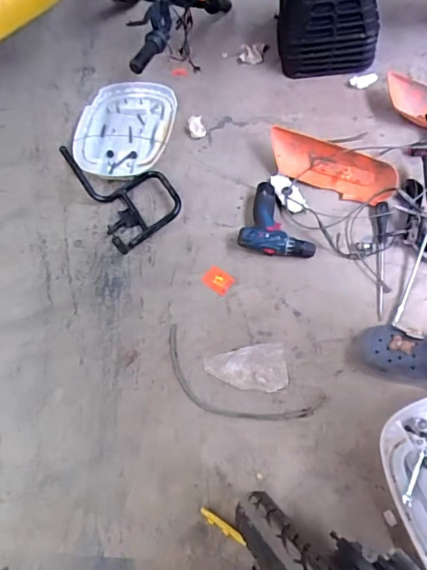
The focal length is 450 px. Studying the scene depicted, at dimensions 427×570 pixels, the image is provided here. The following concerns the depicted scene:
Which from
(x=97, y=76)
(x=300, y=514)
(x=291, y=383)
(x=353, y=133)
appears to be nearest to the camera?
(x=300, y=514)

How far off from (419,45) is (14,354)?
4.785 feet

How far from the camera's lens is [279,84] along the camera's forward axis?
4.458ft

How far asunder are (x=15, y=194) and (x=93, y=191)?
0.23 m

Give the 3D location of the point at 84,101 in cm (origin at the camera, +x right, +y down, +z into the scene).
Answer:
(-39.0, -55.6, 136.2)

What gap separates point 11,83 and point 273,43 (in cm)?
82.4

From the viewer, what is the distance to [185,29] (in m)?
1.37

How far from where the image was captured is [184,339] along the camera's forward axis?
100.2 centimetres

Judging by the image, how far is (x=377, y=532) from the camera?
0.81 m

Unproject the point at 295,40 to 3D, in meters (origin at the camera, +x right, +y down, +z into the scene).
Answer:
(0.230, -0.687, 1.266)

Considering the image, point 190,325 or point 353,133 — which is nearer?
point 190,325

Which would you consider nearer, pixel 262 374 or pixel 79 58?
pixel 262 374

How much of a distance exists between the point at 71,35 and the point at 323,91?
82.6 cm

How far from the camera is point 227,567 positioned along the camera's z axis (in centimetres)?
80.3

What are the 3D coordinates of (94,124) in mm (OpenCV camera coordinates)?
(-341, -461, 1292)

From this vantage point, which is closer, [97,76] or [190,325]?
[190,325]

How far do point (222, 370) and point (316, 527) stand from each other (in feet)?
1.11

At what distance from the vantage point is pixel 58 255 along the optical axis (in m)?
1.14

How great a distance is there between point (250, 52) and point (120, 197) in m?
0.64

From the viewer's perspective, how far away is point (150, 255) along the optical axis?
110.1 cm

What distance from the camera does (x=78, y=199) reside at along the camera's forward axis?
1.20m

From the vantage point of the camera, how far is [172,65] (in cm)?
138.2

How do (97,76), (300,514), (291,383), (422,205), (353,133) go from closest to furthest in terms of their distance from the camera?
(300,514) < (291,383) < (422,205) < (353,133) < (97,76)
